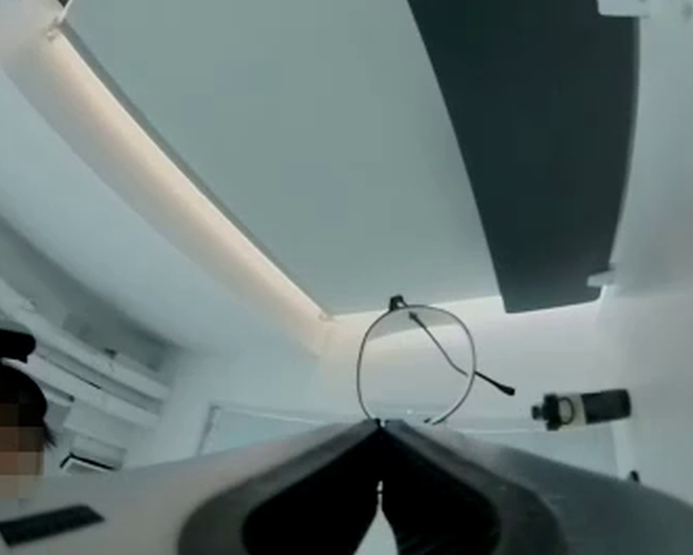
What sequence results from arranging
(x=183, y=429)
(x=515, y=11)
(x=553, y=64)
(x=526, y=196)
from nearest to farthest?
1. (x=515, y=11)
2. (x=553, y=64)
3. (x=526, y=196)
4. (x=183, y=429)

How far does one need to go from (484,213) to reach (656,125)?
0.280 metres

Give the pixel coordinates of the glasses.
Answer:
(416, 364)

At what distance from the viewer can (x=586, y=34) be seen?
227mm

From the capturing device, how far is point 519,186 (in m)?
0.416

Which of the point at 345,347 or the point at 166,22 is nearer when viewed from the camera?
the point at 166,22

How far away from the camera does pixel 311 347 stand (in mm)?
1244

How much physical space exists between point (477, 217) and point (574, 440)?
66.9 cm

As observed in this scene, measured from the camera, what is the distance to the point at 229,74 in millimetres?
526

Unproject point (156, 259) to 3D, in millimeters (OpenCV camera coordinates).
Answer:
(-562, -48, 882)

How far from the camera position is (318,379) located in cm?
121.4

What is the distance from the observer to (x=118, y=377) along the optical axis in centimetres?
143.3

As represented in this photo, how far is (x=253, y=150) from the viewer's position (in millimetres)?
669

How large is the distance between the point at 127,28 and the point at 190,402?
1575mm

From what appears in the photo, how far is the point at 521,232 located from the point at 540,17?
1.122ft

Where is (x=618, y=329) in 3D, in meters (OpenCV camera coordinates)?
(0.590, 0.122, 0.546)

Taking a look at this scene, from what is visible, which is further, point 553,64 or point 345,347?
point 345,347

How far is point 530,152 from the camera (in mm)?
367
